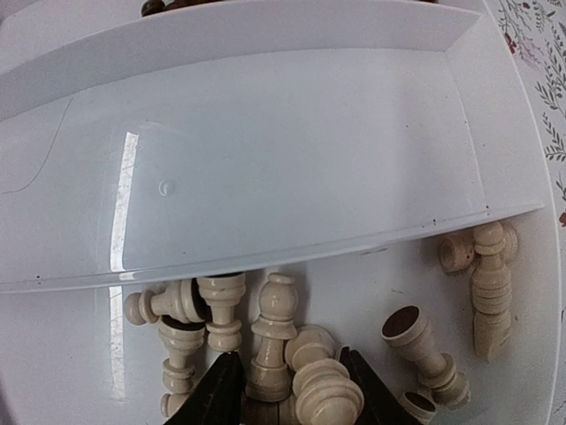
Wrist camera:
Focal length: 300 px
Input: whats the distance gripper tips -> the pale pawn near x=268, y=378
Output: approx. 0.9 cm
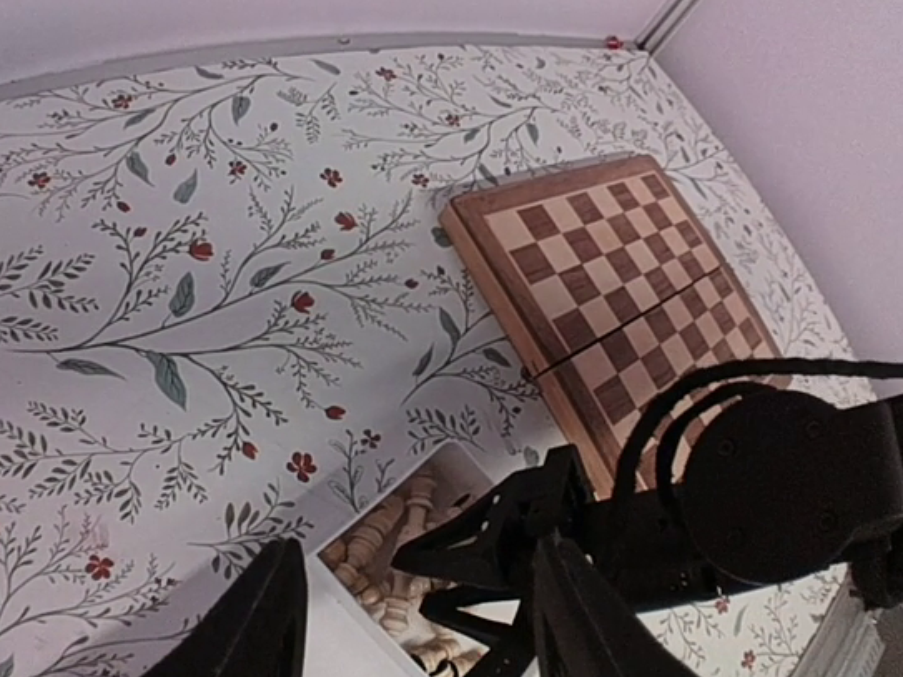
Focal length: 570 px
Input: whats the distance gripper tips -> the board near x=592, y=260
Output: approx. 38.3 cm
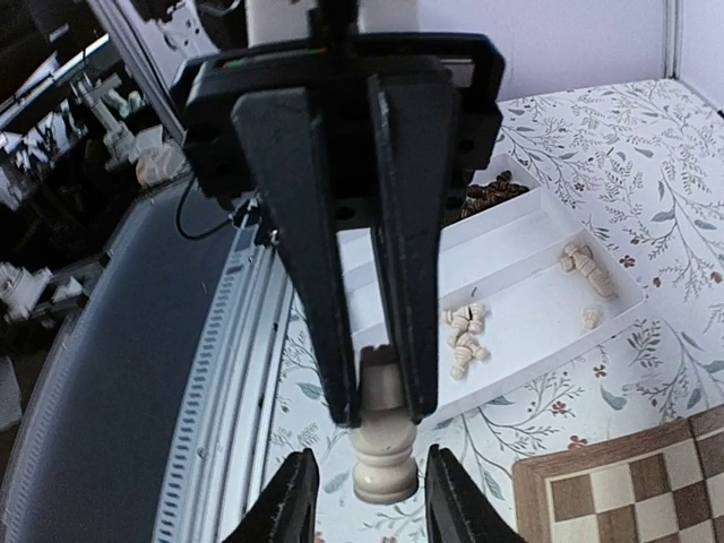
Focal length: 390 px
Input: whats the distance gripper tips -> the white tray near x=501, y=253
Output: approx. 34.4 cm
